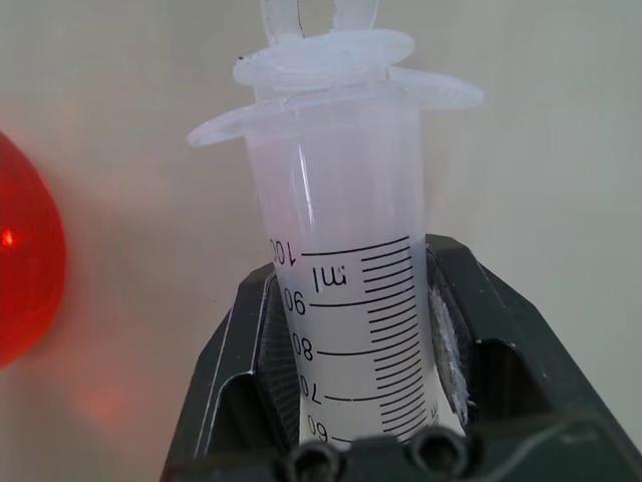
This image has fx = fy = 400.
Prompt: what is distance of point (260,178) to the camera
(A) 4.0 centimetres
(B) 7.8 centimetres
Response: (B) 7.8 centimetres

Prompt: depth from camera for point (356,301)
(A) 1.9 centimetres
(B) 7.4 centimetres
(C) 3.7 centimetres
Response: (B) 7.4 centimetres

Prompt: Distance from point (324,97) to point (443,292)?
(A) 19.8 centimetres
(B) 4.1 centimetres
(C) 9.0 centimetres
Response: (B) 4.1 centimetres

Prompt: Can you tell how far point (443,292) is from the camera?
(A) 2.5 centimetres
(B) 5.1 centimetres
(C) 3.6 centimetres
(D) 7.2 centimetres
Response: (D) 7.2 centimetres

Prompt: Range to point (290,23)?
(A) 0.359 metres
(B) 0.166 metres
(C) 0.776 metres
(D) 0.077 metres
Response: (D) 0.077 metres

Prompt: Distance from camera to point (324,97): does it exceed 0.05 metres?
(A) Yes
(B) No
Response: (A) Yes

